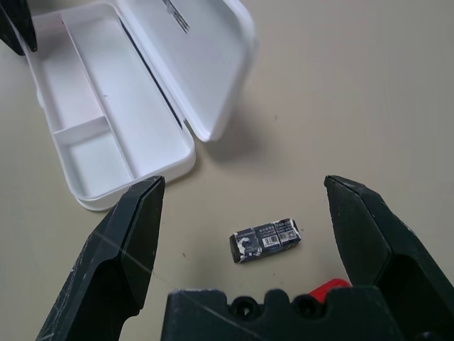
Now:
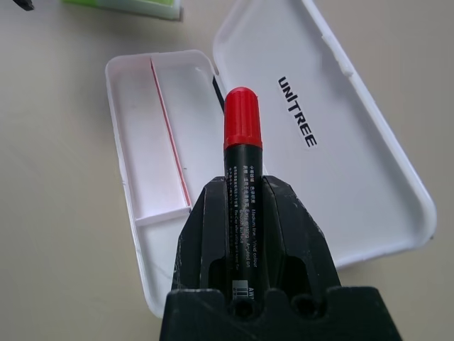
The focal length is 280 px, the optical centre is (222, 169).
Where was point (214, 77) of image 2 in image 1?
[120, 19]
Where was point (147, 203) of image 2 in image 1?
[69, 123]
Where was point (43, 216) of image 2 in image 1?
out of view
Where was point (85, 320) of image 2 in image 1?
[22, 222]
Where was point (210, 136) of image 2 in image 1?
[123, 66]
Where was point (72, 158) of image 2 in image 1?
out of view
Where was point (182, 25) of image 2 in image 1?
out of view
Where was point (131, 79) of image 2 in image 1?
[45, 36]
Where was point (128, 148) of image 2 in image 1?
[48, 86]
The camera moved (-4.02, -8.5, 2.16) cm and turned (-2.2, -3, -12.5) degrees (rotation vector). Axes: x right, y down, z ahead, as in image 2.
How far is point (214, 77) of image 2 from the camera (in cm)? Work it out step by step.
Match in image 1: (120, 19)
Lens distortion: small
Corrected for the turn = (120, 19) rotated by (2.2, 3, 12.5) degrees = (170, -10)
Parallax in y = -10 - 77 = -87 px
Pixels from centre = -10 - 169 = -179 px
Depth = (focal length * move down - pixels from centre * move ahead) / parallax = (280 * (-8.5) - (-179) * 2.16) / (-87) = (-2380 - (-386.64)) / (-87) = -1993.36 / (-87) = 22.9 cm
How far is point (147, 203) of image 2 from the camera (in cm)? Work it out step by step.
Match in image 1: (69, 123)
Lens distortion: small
Corrected for the turn = (69, 123) rotated by (2.2, 3, 12.5) degrees = (100, 83)
Parallax in y = 83 - 203 = -120 px
Pixels from centre = 83 - 169 = -86 px
Depth = (focal length * move down - pixels from centre * move ahead) / parallax = (280 * (-8.5) - (-86) * 2.16) / (-120) = (-2380 - (-185.76)) / (-120) = -2194.24 / (-120) = 18.3 cm
